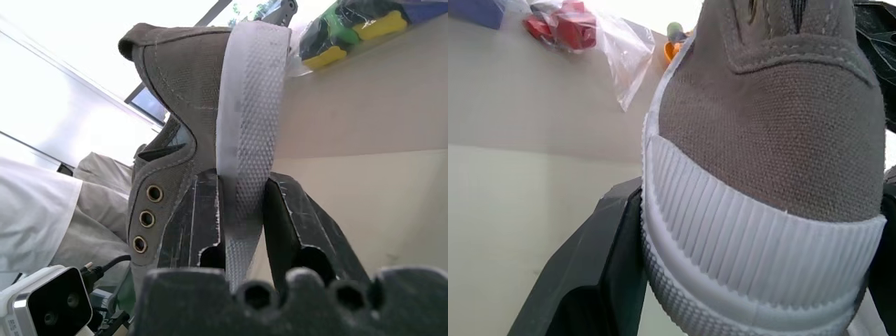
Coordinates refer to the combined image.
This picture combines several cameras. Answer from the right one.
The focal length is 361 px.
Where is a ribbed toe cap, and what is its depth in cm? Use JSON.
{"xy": [764, 251], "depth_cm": 6.1}
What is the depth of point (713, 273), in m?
0.064
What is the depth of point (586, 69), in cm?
41.4
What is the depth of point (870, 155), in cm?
6.6
